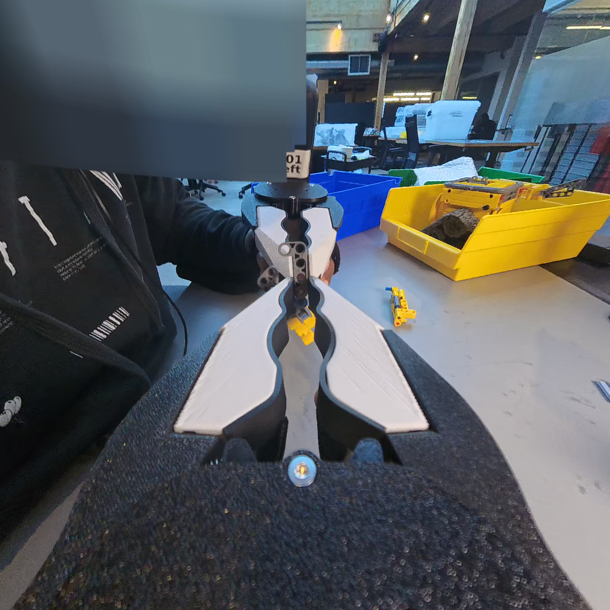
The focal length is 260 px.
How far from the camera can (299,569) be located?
40mm

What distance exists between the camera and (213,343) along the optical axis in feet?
0.292

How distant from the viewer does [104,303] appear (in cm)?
20.8

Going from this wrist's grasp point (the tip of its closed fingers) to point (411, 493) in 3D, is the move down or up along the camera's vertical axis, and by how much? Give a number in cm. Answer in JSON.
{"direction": "down", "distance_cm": 5.0}

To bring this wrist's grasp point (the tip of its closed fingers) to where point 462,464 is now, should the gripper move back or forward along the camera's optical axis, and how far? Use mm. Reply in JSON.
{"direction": "back", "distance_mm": 96}

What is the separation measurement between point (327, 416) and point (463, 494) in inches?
1.37

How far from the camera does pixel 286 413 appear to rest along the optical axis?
0.700 ft

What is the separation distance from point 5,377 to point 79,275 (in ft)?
0.262

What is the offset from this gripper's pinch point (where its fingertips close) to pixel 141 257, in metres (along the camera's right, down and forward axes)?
(-0.174, -0.036, 0.119)

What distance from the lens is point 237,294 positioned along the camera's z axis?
1.227ft

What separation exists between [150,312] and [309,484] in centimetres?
25.0

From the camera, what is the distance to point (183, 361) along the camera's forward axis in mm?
81

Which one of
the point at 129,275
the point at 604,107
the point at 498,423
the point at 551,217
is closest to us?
the point at 498,423

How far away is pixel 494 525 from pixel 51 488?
25.1 cm

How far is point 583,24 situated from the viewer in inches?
144.13

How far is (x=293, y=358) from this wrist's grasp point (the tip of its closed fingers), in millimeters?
134

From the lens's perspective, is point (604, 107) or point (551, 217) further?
point (604, 107)

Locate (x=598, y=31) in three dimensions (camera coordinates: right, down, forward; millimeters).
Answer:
(4060, -3782, 3545)

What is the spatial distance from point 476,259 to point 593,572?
13.02 inches

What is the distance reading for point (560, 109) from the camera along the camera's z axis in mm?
3818

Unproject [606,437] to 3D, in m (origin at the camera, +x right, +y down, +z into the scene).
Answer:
(0.224, 0.099, 0.190)

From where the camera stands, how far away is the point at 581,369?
246 millimetres

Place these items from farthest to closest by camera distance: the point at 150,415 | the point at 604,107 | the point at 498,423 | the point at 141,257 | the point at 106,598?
1. the point at 604,107
2. the point at 141,257
3. the point at 498,423
4. the point at 150,415
5. the point at 106,598

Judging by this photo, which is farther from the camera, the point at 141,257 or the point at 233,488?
the point at 141,257

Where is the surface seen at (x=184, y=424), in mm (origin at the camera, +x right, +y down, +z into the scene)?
(-30, 30, 64)

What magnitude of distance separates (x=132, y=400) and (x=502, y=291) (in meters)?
0.461

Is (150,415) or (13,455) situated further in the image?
(13,455)
